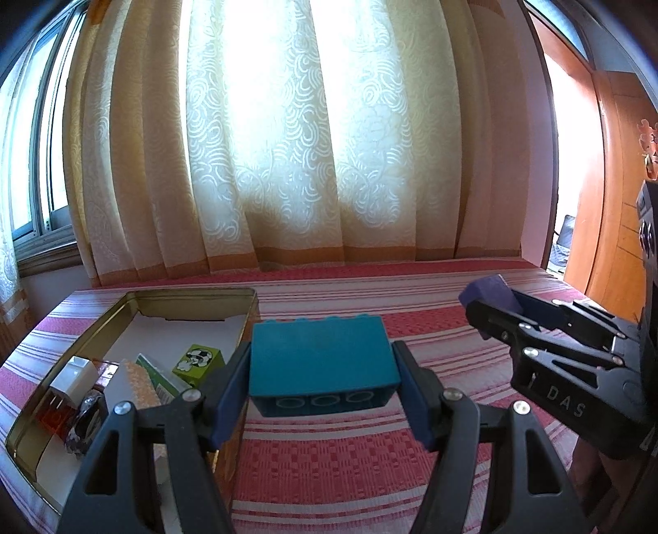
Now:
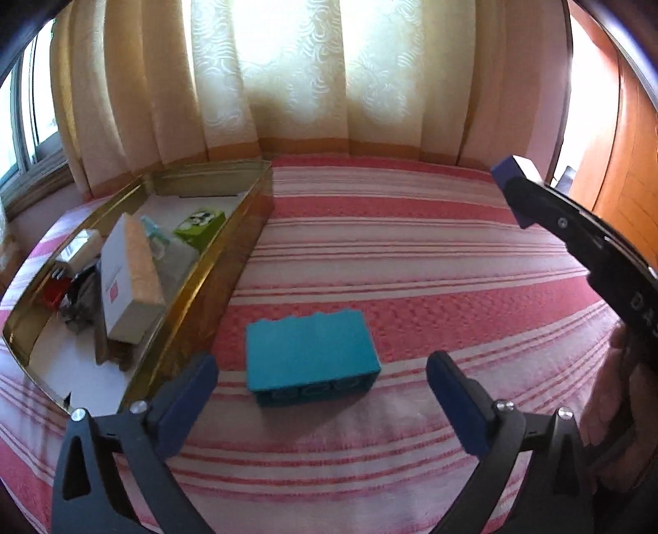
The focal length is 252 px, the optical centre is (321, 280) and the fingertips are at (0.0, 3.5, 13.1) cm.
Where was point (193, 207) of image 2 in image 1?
[184, 336]
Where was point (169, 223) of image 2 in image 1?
[164, 357]
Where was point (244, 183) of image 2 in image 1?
[232, 309]
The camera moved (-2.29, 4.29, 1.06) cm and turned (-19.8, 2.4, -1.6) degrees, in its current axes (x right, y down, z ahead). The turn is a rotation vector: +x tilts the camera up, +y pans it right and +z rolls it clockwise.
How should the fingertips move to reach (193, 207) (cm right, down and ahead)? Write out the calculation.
In image 1: (184, 336)
Lens distortion: too large to triangulate
Depth ≈ 26.7 cm
Right of the camera ≈ -15.5 cm
Down from the camera ≈ -8.9 cm
From the fingertips = (right, down, depth) - fingertips = (-15.5, -8.9, 26.7) - (0.0, 3.5, 13.1) = (-15.5, -12.4, 13.6) cm
Would the fingertips close on that exact spot? no
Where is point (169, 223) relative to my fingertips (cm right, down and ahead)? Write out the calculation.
In image 1: (164, 357)
Lens distortion: too large to triangulate
Depth ≈ 24.1 cm
Right of the camera ≈ -17.2 cm
Down from the camera ≈ -6.5 cm
From the fingertips = (right, down, depth) - fingertips = (-17.2, -6.5, 24.1) - (0.0, 3.5, 13.1) = (-17.2, -10.0, 11.0) cm
Would the fingertips close on that exact spot? no
